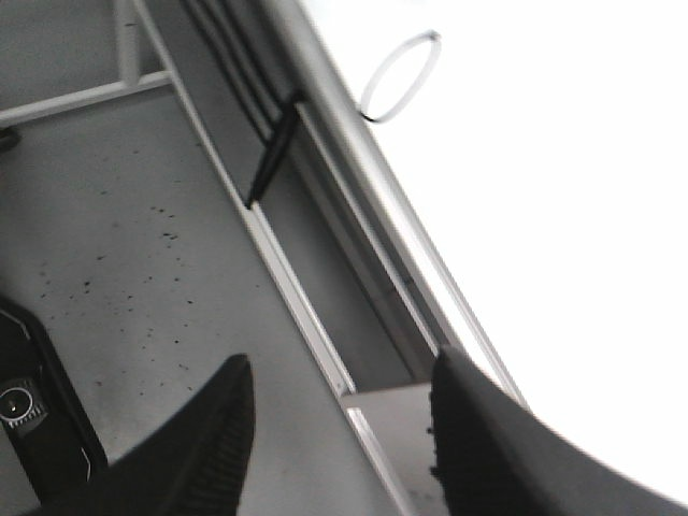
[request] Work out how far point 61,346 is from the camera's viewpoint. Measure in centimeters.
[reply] Around 97.7 centimeters.
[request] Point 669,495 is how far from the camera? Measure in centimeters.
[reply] About 30.0 centimeters.
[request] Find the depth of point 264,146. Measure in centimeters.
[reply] I'd estimate 58.2 centimeters.
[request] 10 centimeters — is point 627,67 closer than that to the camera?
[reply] No.
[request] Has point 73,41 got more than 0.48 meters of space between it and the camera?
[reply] Yes.
